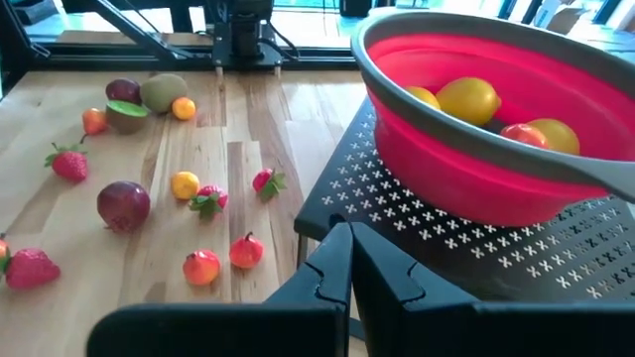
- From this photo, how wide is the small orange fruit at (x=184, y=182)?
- 3.0 cm
